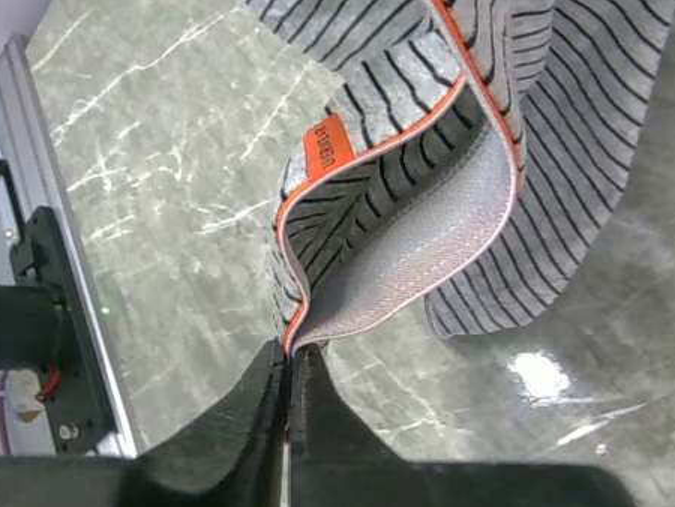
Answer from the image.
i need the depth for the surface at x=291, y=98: 0.326 m
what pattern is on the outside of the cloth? It has thin dark stripes on a grey background.
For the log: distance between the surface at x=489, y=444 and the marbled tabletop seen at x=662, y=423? 0.064 m
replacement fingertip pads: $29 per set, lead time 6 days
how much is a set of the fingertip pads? A set of fingertip pads costs $29.
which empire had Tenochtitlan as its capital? Tenochtitlan was the capital of the Aztec Empire.
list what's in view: Striped fabric item, gripper jaws, marbled surface, metal rail
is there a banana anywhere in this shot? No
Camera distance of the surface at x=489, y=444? 0.238 m
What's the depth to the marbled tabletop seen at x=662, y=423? 0.203 m
